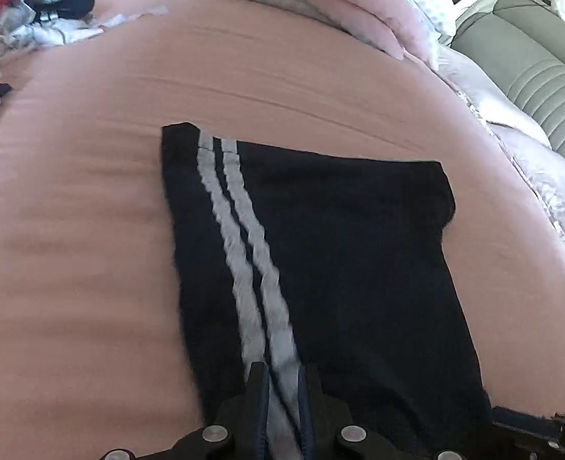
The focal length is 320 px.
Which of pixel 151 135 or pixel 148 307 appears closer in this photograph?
pixel 148 307

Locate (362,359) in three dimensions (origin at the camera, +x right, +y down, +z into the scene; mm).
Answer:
(40, 62, 142)

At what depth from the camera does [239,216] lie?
0.17 m

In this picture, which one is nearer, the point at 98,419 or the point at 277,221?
the point at 98,419

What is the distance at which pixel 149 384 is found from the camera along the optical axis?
0.11 meters

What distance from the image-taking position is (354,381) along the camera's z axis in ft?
0.44

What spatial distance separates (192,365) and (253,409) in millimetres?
55

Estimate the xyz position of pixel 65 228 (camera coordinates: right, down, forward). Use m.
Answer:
(-0.119, -0.006, 0.145)

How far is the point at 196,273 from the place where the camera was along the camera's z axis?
0.14 metres

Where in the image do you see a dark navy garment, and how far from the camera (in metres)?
[337,256], 0.174 metres

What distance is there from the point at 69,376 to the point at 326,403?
109 millimetres

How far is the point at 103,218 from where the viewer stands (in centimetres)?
15.6

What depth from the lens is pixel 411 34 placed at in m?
0.59

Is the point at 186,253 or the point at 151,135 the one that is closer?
the point at 186,253

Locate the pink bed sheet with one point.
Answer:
(54, 272)

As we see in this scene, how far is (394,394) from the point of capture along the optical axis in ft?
0.44

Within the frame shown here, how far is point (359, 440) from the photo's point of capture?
0.203ft

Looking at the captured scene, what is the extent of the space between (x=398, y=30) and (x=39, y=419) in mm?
822

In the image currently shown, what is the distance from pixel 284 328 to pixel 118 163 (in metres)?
0.15
